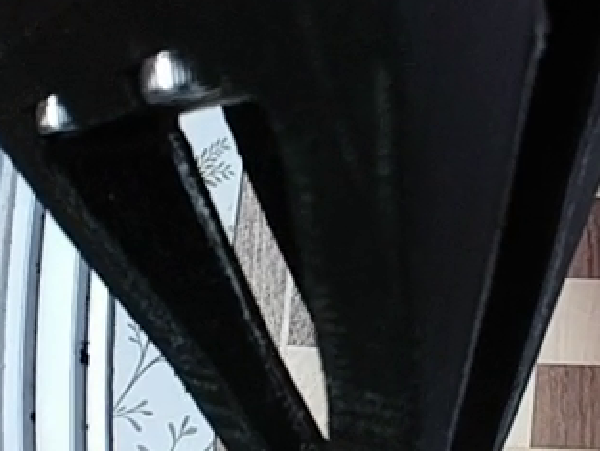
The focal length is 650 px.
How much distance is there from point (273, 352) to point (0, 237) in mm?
264

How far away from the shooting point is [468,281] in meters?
0.050

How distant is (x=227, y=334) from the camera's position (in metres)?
0.074

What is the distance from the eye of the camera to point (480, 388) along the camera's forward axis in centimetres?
7.7

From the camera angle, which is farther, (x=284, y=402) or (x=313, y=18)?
(x=284, y=402)

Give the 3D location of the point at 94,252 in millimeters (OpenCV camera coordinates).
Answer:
(-23, 3, 70)

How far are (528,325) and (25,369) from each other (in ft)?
0.893

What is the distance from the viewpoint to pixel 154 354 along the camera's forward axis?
0.273 metres

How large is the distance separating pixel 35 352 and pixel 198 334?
248mm

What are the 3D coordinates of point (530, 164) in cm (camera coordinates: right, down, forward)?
(2.4, -0.6, 6.5)

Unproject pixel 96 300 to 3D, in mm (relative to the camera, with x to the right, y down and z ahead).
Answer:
(-92, 33, 285)

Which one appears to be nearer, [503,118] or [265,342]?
[503,118]

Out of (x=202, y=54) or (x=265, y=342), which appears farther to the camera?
(x=265, y=342)

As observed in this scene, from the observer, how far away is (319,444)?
0.077 metres

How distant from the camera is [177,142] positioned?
71 mm

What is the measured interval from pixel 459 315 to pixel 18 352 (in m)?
0.285

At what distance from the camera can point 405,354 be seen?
0.051 metres

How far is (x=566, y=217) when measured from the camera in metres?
0.066

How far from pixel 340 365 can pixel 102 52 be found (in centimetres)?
3.3

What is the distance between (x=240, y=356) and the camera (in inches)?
2.93

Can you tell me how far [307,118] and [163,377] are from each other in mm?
247
